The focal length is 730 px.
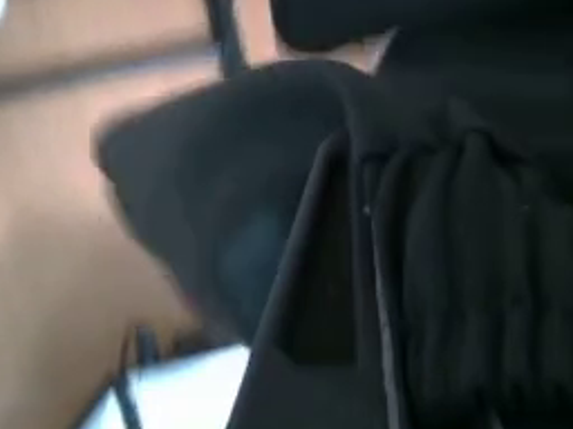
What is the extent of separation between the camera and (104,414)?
2.953 ft

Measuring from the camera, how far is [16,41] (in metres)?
1.134

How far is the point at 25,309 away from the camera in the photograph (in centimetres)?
114.3

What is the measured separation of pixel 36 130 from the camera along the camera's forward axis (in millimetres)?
1153

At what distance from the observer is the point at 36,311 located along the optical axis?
114.6cm

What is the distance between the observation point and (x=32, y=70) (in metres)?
1.139

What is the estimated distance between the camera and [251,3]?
122.6cm

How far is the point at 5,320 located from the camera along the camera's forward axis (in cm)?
113.6

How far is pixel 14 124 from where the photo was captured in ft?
3.755

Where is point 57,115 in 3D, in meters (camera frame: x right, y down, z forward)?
(-0.352, -0.157, 1.160)
